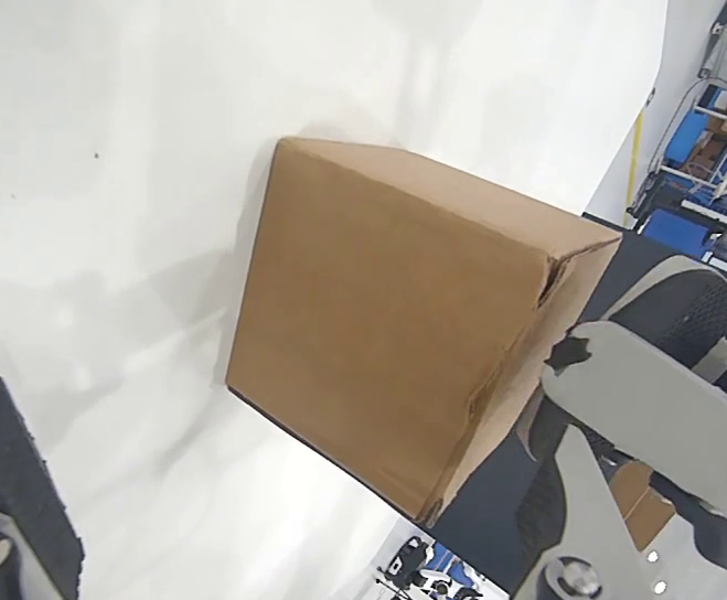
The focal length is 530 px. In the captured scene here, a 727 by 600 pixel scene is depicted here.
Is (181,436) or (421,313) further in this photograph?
(181,436)

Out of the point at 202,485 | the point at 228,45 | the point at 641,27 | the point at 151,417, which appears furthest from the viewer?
the point at 641,27

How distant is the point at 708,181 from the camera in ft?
22.223

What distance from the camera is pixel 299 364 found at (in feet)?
0.564

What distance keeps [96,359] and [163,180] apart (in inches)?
1.93

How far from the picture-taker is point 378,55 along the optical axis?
182mm

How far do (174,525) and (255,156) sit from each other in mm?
148

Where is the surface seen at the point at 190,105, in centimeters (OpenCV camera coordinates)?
(-4.0, -4.5, 12.7)

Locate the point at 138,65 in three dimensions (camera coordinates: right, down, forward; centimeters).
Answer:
(-4.6, -4.8, 11.2)

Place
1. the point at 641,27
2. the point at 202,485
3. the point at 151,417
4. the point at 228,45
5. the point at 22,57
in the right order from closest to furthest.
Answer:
1. the point at 22,57
2. the point at 228,45
3. the point at 151,417
4. the point at 202,485
5. the point at 641,27

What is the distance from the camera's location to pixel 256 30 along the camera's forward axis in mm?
136

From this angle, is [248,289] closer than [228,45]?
No

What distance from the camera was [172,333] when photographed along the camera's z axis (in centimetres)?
15.2

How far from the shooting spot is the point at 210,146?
13.7cm

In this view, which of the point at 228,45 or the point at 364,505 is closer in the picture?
the point at 228,45

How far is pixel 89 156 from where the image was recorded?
4.31 inches

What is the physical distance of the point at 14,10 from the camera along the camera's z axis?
88mm

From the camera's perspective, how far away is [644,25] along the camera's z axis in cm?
43.1

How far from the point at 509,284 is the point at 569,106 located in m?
0.274

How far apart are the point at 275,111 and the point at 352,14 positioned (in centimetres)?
3.6

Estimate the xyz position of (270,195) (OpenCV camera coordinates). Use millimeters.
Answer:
(-28, -31, 165)

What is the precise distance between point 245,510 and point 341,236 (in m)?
0.162

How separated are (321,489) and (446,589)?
6977 millimetres
